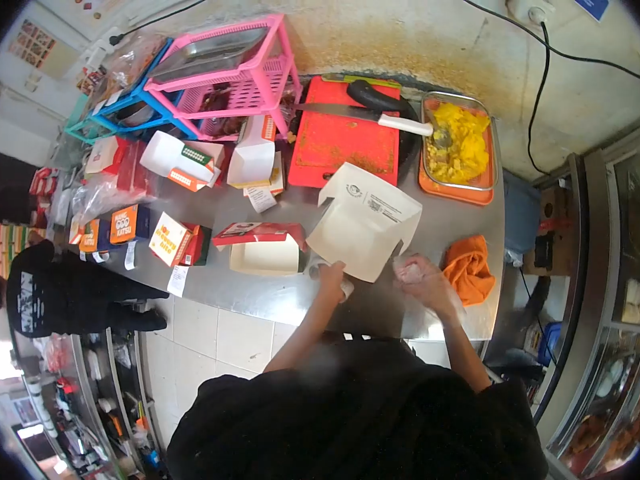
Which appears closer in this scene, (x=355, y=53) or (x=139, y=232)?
(x=355, y=53)

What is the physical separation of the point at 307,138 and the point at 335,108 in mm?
113

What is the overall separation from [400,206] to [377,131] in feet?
0.700

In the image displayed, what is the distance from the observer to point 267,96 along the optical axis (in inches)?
17.39

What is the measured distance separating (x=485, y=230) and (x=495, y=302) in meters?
0.198

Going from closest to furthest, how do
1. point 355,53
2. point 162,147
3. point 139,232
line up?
point 355,53, point 162,147, point 139,232

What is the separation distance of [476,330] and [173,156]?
971mm

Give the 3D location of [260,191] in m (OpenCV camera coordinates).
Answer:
(-0.149, -0.120, 0.594)

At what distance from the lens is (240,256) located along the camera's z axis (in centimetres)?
63.0

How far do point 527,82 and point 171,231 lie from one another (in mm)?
1024

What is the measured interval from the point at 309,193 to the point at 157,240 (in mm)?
448

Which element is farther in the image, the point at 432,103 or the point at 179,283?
the point at 179,283

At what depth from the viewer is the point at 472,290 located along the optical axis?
51.6cm

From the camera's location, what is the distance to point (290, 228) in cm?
54.3

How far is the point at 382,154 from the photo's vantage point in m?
0.525

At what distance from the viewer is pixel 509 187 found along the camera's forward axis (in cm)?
86.8

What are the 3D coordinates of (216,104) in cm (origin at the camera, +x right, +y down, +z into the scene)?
(-27.6, -35.5, 53.6)

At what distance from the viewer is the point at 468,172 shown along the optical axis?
0.539m

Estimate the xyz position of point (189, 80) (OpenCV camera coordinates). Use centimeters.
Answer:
(-26.8, -32.3, 37.0)

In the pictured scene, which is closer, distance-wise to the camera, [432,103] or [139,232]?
[432,103]

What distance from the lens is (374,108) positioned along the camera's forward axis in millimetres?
520

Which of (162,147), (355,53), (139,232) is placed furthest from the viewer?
(139,232)

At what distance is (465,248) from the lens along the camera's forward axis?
52.8cm
